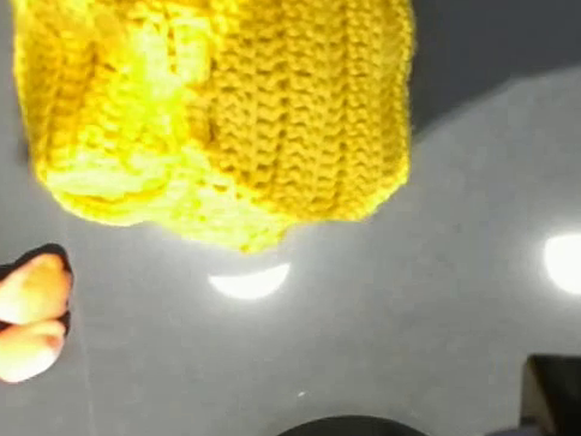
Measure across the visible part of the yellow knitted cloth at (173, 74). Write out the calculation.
Physical size ≈ 16.6 cm
Edge pixels: (15, 74), (409, 74)
Size in pixels = 409 - 15 = 394 px
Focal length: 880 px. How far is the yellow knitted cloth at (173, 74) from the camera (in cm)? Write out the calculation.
Depth = focal length · physical size / size in pixels = 880 · 16.6 / 394 = 37.1 cm
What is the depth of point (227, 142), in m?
0.359
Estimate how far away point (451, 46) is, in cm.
39.6
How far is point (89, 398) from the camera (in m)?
0.425
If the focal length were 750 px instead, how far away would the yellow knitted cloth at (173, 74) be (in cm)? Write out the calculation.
Depth = focal length · physical size / size in pixels = 750 · 16.6 / 394 = 31.6 cm
